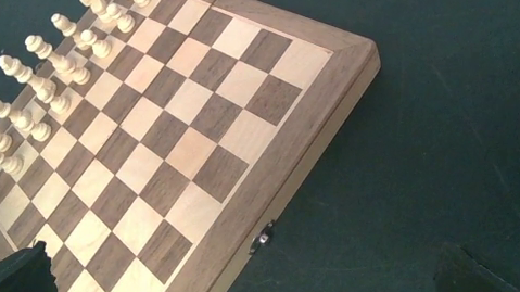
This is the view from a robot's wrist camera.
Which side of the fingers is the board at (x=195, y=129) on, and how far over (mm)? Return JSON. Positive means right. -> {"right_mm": -32}
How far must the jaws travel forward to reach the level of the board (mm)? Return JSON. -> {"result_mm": 200}
